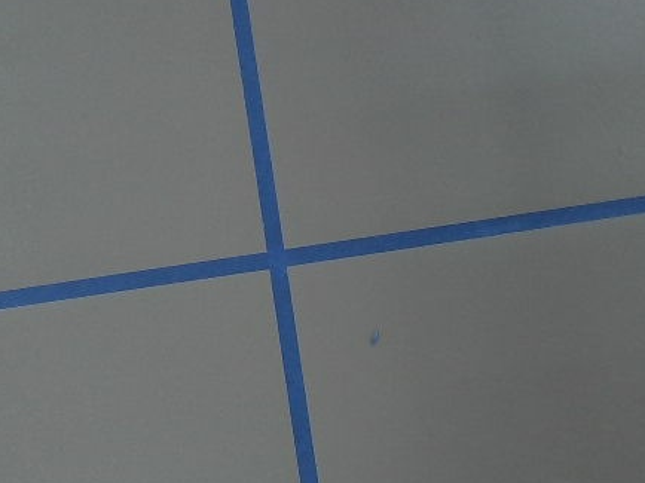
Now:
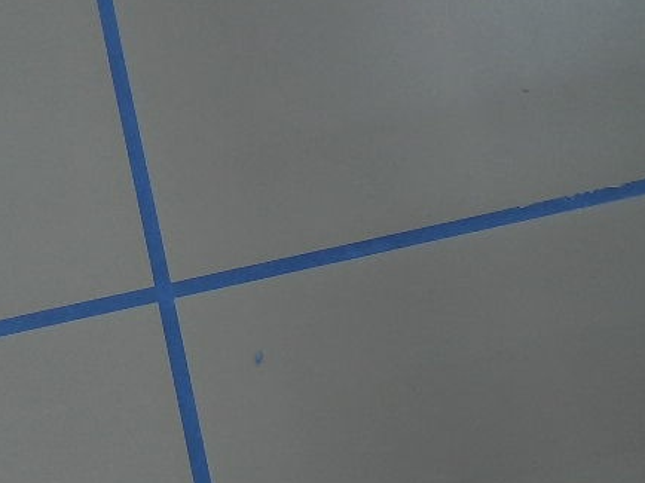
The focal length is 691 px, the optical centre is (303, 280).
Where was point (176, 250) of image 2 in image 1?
[292, 214]
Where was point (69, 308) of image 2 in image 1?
[174, 269]
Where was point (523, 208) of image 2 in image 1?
out of view
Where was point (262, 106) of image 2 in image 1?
[395, 60]
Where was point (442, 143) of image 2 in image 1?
[594, 114]
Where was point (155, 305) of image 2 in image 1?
[266, 272]
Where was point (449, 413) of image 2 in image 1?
[579, 414]
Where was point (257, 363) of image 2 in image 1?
[373, 343]
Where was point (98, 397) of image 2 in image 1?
[201, 367]
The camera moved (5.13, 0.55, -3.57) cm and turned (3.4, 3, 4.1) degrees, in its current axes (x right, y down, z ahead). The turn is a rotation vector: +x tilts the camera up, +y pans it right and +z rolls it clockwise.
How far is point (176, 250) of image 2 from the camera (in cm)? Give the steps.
Same point in image 1: (292, 214)
Lens distortion: small
Without the rotation = (292, 214) rotated by (-3.4, -3, -4.1) degrees = (253, 257)
Disparity in x = 253 - 176 = 77 px
Pixels from centre = 253 - 303 = -50 px
Depth = (focal length · move right - pixels from centre · move ahead) / disparity = (691 · 5.13 - (-50) · (-3.57)) / 77 = (3544.83 - 178.5) / 77 = 3366.33 / 77 = 43.7 cm
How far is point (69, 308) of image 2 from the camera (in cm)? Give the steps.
Same point in image 1: (174, 269)
Lens distortion: small
Without the rotation = (174, 269) rotated by (-3.4, -3, -4.1) degrees = (137, 321)
Disparity in x = 137 - 69 = 68 px
Pixels from centre = 137 - 303 = -166 px
Depth = (focal length · move right - pixels from centre · move ahead) / disparity = (691 · 5.13 - (-166) · (-3.57)) / 68 = (3544.83 - 592.62) / 68 = 2952.21 / 68 = 43.4 cm
